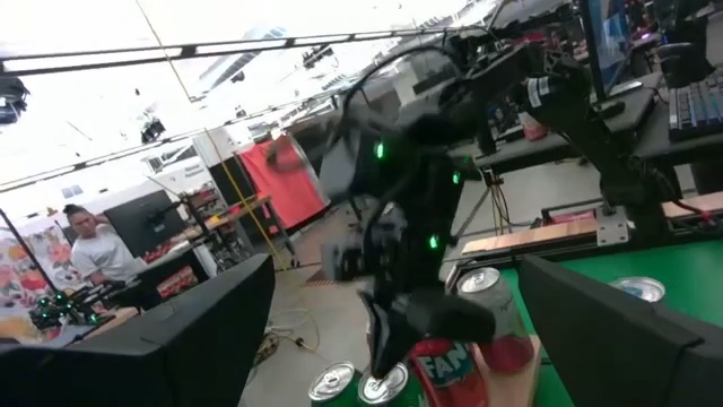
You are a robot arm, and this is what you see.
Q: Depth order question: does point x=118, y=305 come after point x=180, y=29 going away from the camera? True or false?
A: false
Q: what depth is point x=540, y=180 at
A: about 11.1 ft
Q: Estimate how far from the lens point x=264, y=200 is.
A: about 15.5 ft
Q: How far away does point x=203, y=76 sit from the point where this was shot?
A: about 14.9 ft
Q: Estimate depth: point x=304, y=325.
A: about 9.8 ft
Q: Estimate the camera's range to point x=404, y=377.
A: about 1.1 ft
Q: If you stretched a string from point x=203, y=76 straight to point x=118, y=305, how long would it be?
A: about 9.6 ft
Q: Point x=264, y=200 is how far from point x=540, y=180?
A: about 10.5 ft
